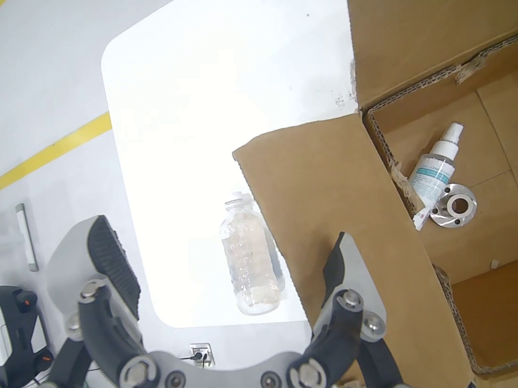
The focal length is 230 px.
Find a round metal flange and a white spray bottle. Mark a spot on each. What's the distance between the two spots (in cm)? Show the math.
Round metal flange: pixel (453, 210), depth ≈ 26.0 cm
White spray bottle: pixel (431, 175), depth ≈ 25.4 cm
Gap across the image ≈ 5.5 cm
Depth gap = 26.0 - 25.4 = 0.6 cm
Total distance = √(gap across the image² + depth gap²) = √(5.5² + 0.6²) = 5.5 cm
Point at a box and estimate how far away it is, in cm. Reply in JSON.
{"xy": [418, 38], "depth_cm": 12.6}
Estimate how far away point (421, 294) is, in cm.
15.1
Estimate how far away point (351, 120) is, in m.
0.17
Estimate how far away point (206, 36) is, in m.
0.34
